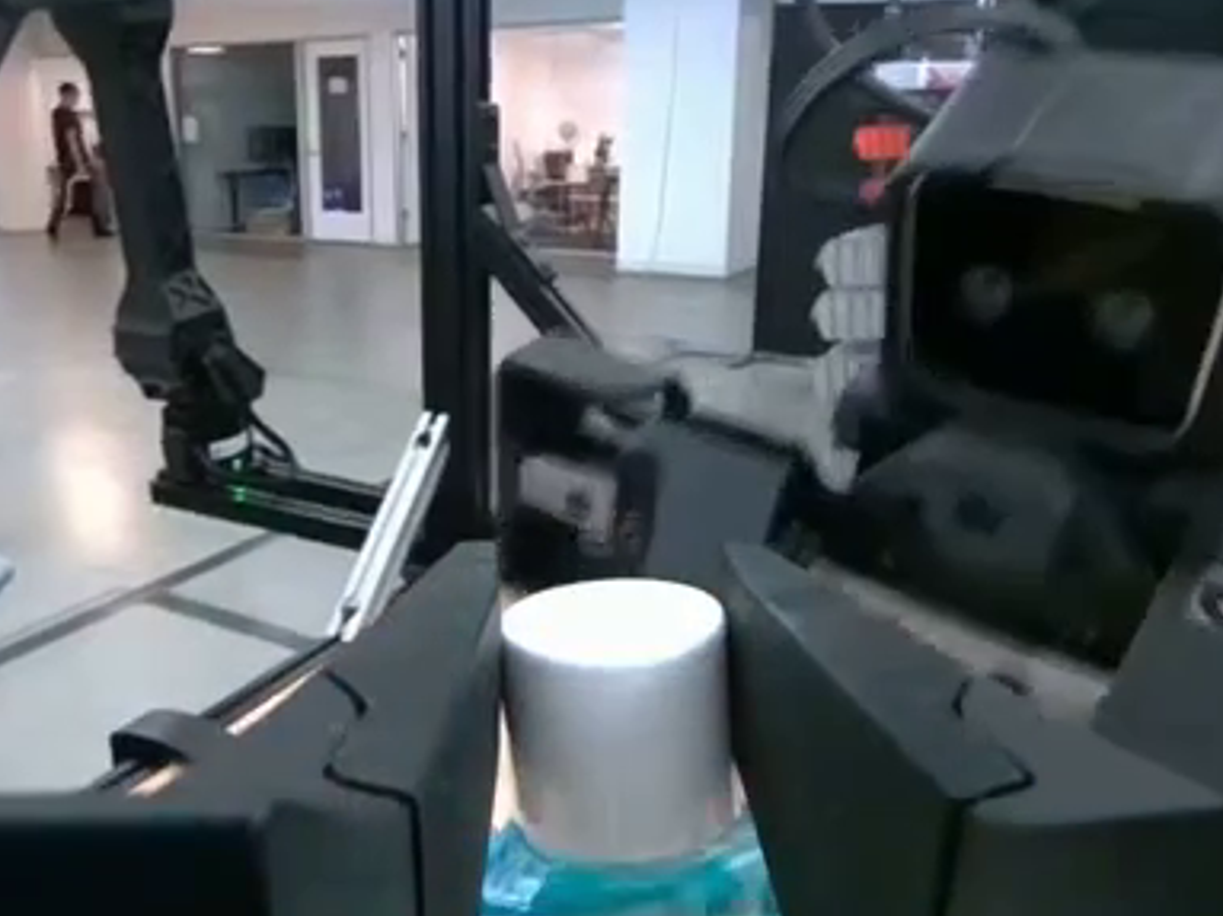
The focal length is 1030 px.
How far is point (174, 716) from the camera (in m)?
0.49
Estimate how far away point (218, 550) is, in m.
2.91
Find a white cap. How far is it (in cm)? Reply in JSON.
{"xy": [611, 643], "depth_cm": 9.4}
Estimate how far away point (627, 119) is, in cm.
518.7
